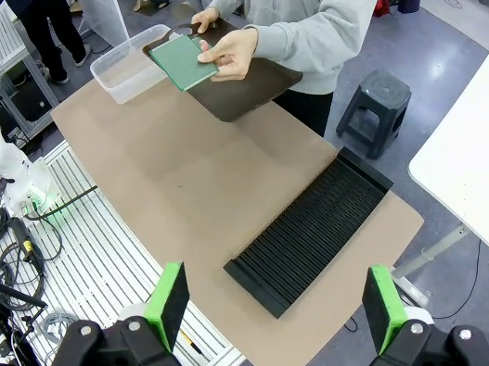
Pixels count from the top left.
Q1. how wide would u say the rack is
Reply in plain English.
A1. Width-wise, the rack comes in at 0.18 meters.

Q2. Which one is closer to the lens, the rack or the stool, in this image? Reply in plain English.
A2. Between the rack and the stool, the one more in the foreground is the rack.

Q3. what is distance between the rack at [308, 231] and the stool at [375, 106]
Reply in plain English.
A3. The rack and the stool sit about 1.16 meters from each other.

